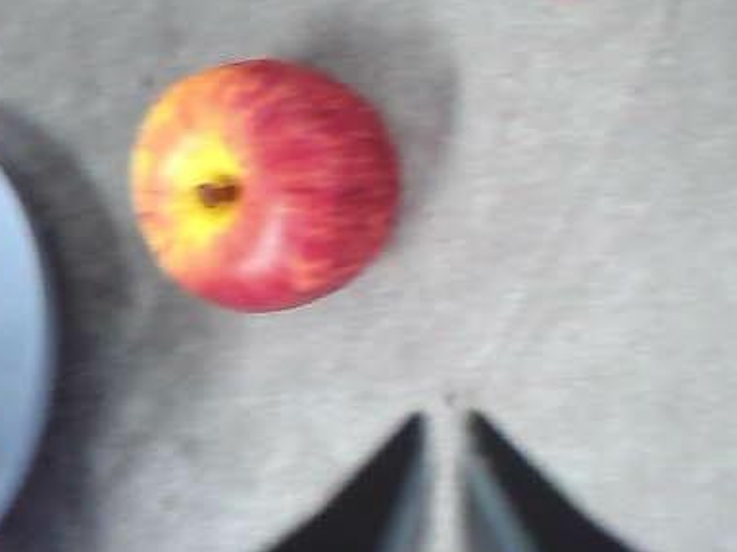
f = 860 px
The apple at (266, 175) measures 7.7cm across.
